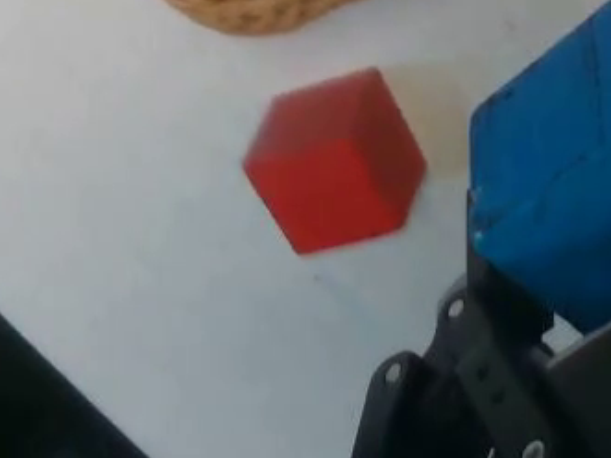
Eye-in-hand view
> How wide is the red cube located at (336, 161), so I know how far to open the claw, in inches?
approximately 2.6 inches
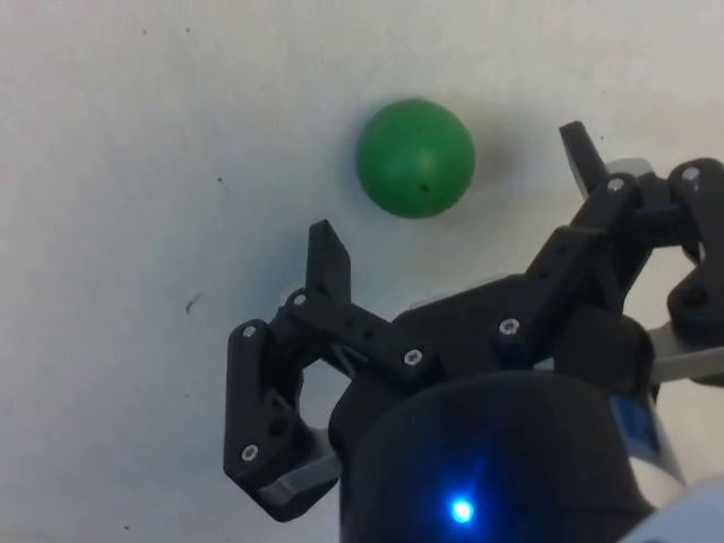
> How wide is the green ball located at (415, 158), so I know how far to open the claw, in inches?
approximately 1.7 inches
